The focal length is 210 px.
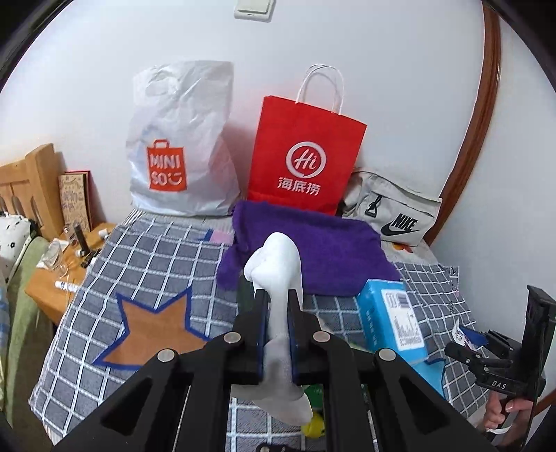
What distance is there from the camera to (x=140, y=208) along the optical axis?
0.42 m

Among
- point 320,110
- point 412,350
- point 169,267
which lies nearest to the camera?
point 412,350

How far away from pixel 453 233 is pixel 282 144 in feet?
2.34

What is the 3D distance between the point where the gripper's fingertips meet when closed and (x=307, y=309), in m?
0.23

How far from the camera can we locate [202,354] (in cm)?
6.4

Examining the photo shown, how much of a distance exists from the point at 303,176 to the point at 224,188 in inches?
6.92

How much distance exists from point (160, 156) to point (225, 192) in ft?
0.53

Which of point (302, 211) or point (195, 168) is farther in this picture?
point (302, 211)

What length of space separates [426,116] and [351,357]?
0.73m

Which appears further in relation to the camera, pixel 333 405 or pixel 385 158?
pixel 385 158

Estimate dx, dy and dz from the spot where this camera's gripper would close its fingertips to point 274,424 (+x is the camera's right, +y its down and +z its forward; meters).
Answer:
(0.000, 0.186, 0.059)

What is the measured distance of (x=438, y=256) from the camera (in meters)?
0.67

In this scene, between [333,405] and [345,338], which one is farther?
[345,338]

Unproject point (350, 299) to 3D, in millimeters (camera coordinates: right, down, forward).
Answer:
(142, 107, 372)

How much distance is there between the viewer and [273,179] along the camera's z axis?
1.530 ft

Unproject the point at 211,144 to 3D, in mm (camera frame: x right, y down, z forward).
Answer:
(-108, -168, 329)

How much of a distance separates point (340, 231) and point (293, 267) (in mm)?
424

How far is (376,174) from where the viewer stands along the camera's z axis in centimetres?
47.2

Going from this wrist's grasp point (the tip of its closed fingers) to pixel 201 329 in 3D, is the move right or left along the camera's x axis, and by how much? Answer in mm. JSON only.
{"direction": "left", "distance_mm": 101}

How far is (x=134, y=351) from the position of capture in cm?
21.2

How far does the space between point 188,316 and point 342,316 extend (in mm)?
249

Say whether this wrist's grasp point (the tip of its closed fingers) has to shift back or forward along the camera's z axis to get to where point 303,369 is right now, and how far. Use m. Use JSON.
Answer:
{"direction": "back", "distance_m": 0.065}

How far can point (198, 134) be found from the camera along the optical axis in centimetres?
31.2

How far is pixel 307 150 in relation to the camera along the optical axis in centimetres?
41.8

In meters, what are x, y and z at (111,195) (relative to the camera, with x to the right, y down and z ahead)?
(-0.549, -0.156, 0.555)

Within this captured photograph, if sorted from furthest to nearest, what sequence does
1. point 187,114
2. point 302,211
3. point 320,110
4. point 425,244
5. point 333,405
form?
point 425,244 → point 302,211 → point 320,110 → point 187,114 → point 333,405

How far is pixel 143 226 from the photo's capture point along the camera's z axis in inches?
15.06
